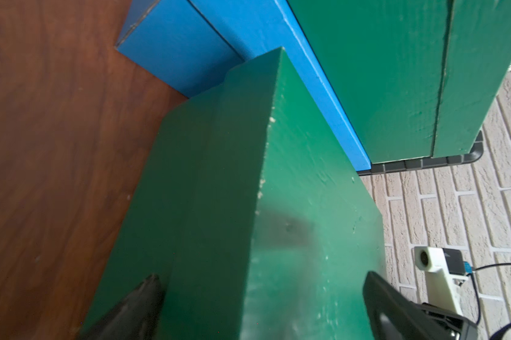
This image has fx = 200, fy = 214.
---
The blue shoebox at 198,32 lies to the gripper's left.
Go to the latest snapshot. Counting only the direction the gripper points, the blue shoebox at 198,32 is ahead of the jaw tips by 8 cm.
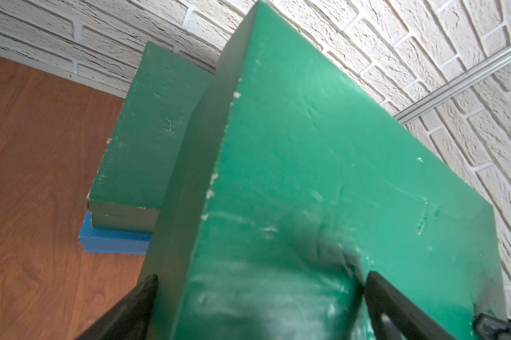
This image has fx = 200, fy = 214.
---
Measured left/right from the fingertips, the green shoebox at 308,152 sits 2 cm to the right.
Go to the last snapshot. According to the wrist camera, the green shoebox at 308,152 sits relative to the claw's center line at 5 cm up.
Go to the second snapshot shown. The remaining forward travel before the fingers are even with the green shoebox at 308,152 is 2 cm.
